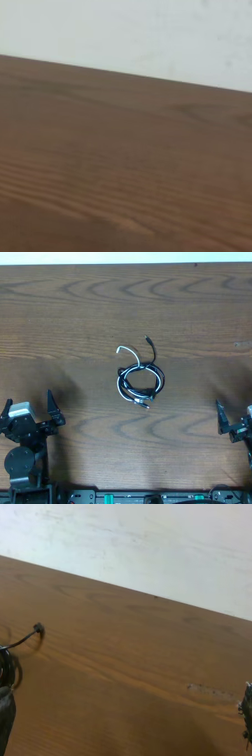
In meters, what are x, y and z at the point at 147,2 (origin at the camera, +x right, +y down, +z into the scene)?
(0.032, -0.192, 0.567)

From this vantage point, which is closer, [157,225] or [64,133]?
[157,225]

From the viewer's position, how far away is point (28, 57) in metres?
0.653

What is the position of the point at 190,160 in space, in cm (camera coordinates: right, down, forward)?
(7.4, 4.0, 42.3)

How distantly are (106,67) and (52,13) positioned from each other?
0.414 feet

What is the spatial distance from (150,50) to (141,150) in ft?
0.750

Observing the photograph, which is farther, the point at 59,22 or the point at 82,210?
the point at 59,22

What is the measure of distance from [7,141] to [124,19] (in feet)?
0.934

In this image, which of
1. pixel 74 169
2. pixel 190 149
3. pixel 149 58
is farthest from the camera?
pixel 149 58

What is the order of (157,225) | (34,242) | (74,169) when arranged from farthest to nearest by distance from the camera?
(74,169), (157,225), (34,242)

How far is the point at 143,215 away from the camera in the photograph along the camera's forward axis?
34.0 cm

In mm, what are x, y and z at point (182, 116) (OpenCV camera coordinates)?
(79, -14, 515)

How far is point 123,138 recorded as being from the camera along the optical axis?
1.484 ft

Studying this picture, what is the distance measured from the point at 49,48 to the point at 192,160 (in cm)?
34.9

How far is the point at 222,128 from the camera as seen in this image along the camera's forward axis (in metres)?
0.492

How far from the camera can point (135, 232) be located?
1.055 ft

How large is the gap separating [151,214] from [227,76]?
33.2 centimetres

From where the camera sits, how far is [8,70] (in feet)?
1.986

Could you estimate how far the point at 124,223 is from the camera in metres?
0.330

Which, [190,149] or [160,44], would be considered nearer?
[190,149]

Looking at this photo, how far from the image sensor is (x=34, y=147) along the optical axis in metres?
0.423

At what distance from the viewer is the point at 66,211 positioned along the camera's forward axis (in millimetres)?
338

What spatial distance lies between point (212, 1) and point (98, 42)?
0.194 metres
